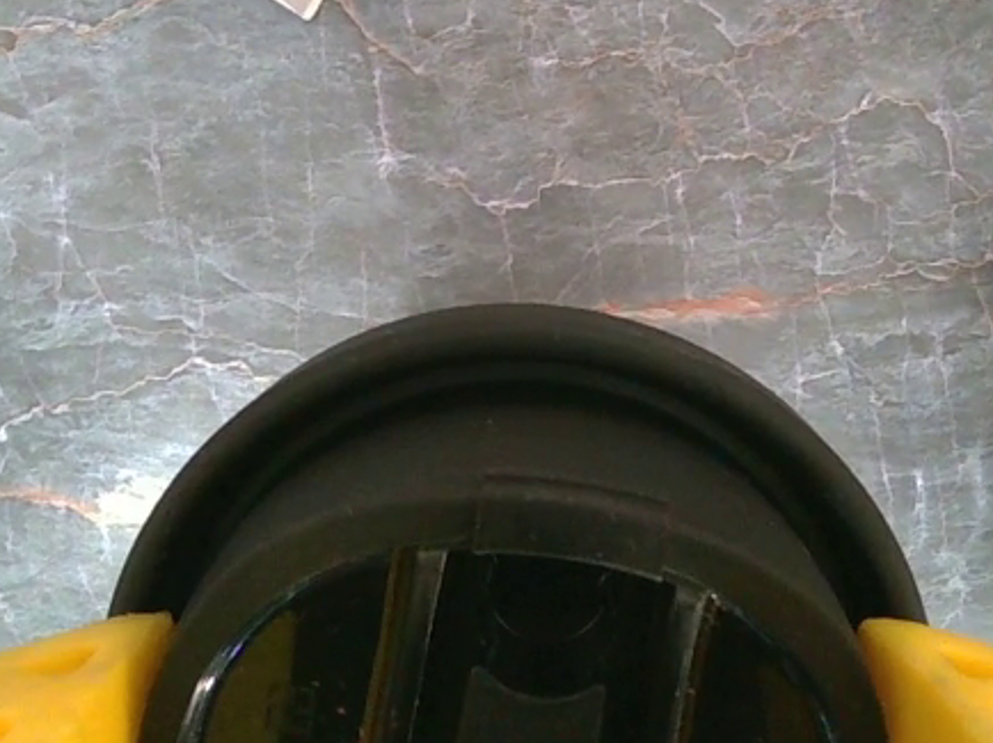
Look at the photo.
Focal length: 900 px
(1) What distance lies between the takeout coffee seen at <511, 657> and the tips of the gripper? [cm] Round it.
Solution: About 1 cm
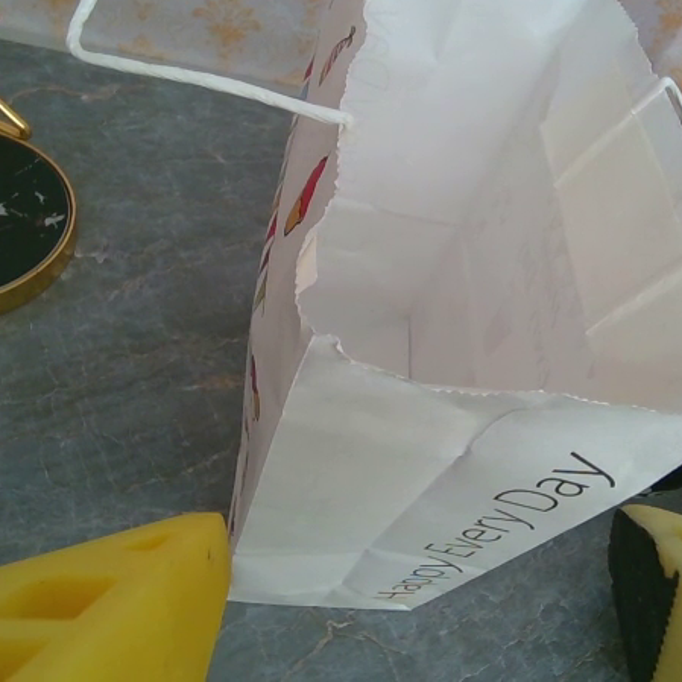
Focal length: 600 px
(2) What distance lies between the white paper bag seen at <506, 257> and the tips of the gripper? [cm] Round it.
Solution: About 22 cm
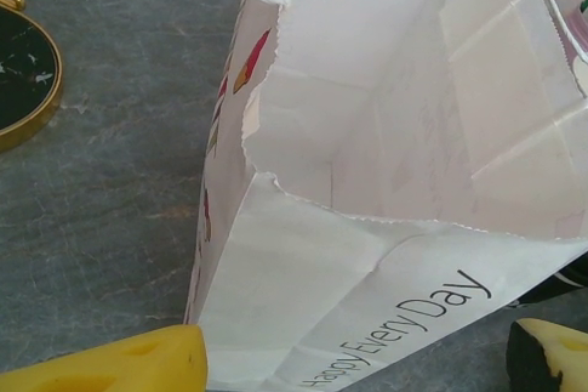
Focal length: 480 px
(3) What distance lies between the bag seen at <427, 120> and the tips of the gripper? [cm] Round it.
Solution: About 20 cm
